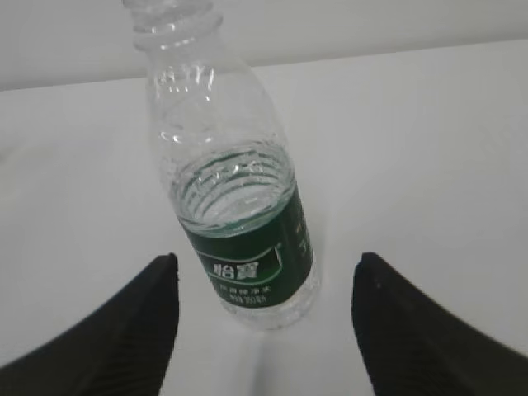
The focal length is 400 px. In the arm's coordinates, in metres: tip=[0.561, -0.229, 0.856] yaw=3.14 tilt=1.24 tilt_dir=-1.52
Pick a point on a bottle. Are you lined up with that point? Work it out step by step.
Bottle: at (217, 135)
Where the gripper would land if lowered vertically: (295, 392)
Gap right in the picture ≈ -0.018 m
Gap up in the picture ≈ 0.068 m
Picture right, in the arm's axes = (cos(yaw), sin(yaw)) = (cos(3.14), sin(3.14)) = (-1.000, 0.002)
Picture up, in the arm's axes = (-sin(yaw), cos(yaw)) = (-0.002, -1.000)
Move = gap right × picture right + gap up × picture up = -0.018 × (-1.000, 0.002) + 0.068 × (-0.002, -1.000) = (0.018, -0.068) m
Target = tip + move = (0.561, -0.229) + (0.018, -0.068) = (0.579, -0.297) m
Length of the move = √(0.018² + (-0.068)²) = 0.070 m
Lined up (within 0.02 m)? 0.070 ≥ 0.02, so no
